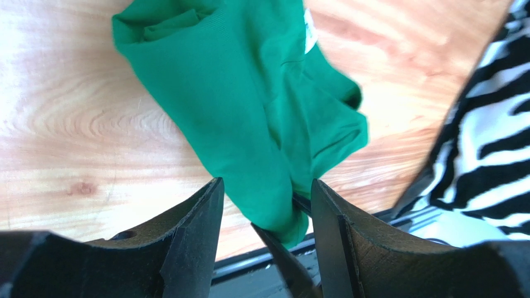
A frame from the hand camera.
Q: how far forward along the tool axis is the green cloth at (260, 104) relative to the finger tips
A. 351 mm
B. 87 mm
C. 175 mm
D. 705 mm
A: B
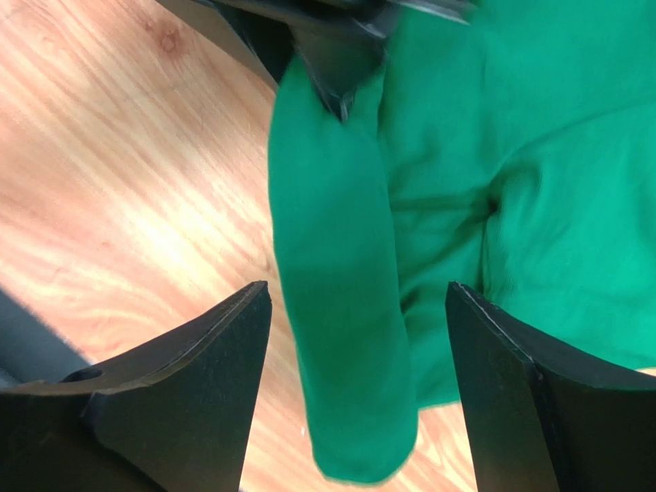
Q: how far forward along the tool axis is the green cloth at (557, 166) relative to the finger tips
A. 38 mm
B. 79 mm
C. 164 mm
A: B
